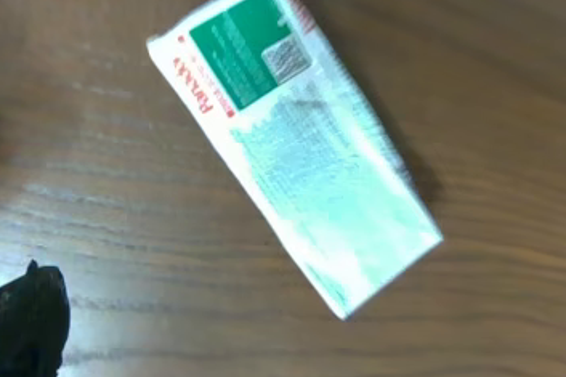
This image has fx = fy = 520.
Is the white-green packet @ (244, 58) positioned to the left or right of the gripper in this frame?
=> Left.
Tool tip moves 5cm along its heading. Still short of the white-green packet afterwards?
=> Yes.
